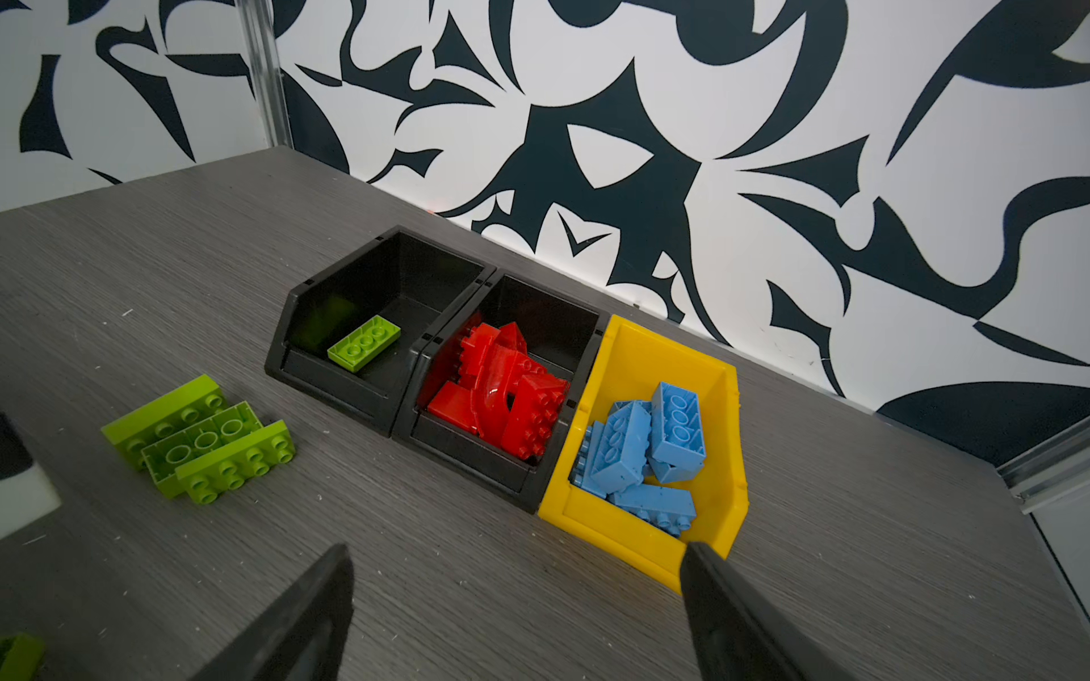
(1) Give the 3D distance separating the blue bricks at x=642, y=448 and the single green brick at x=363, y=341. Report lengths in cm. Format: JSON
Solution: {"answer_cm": 26.9}
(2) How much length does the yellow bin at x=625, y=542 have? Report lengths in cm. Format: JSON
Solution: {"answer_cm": 17.8}
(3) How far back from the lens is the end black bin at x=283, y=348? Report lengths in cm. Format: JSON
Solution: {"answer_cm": 30.8}
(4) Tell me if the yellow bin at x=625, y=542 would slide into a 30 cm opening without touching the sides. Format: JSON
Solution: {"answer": true}
